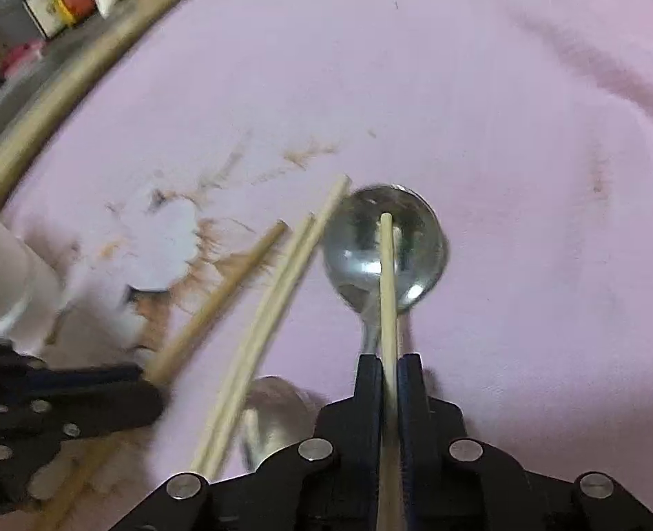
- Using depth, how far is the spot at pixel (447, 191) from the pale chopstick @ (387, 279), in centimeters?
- about 4.9 centimeters
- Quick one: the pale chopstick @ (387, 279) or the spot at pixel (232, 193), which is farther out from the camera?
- the spot at pixel (232, 193)
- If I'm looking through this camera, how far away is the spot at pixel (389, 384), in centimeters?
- about 11.5 centimeters
